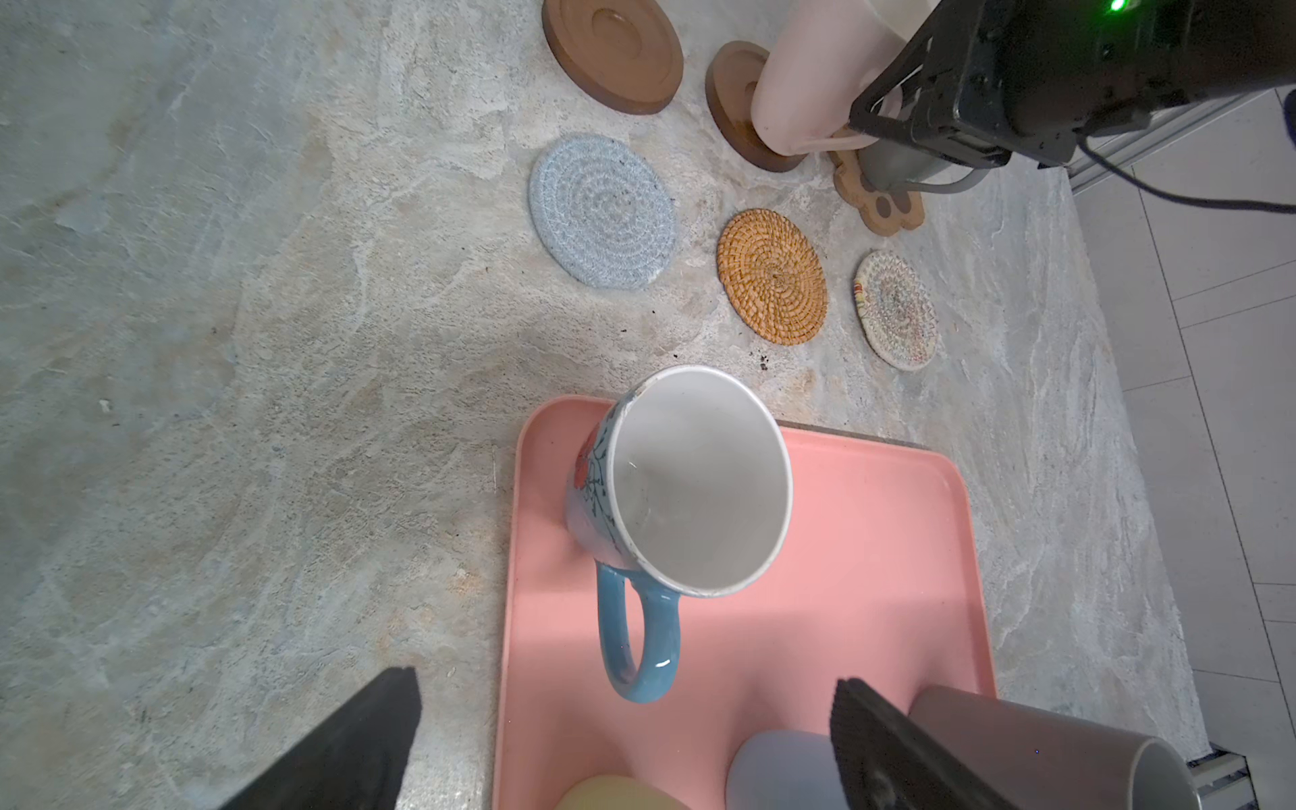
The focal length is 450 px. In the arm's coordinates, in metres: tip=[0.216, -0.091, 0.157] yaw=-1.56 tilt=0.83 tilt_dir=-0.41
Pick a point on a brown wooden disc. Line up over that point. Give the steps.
Brown wooden disc: at (614, 43)
Where the gripper would land: (495, 621)
Error right in the image ≈ 0.057 m
Error up in the image ≈ 0.372 m
Image right, in the arm's axes = (cos(yaw), sin(yaw)) = (cos(-1.56), sin(-1.56)) = (0.011, -1.000)
Image up, in the arm's axes = (-sin(yaw), cos(yaw)) = (1.000, 0.011)
Move = error right * image right + error up * image up = 0.057 * (0.011, -1.000) + 0.372 * (1.000, 0.011) = (0.373, -0.053) m
Goal = tip + move = (0.216, -0.091) + (0.373, -0.053) = (0.589, -0.144) m
Distance to move = sqrt(0.373^2 + (-0.053)^2) = 0.377 m
Lined up before the move (within 0.02 m)? 0.377 >= 0.02, so no
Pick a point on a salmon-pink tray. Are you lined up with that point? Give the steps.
Salmon-pink tray: at (866, 603)
Where the gripper would land: (495, 621)
Error right in the image ≈ 0.264 m
Error up in the image ≈ -0.002 m
Image right, in the arm's axes = (cos(yaw), sin(yaw)) = (cos(-1.56), sin(-1.56)) = (0.011, -1.000)
Image up, in the arm's axes = (-sin(yaw), cos(yaw)) = (1.000, 0.011)
Move = error right * image right + error up * image up = 0.264 * (0.011, -1.000) + (-0.002) * (1.000, 0.011) = (0.001, -0.264) m
Goal = tip + move = (0.216, -0.091) + (0.001, -0.264) = (0.217, -0.355) m
Distance to move = sqrt(0.001^2 + (-0.264)^2) = 0.264 m
Lined up (within 0.02 m)? 0.264 >= 0.02, so no
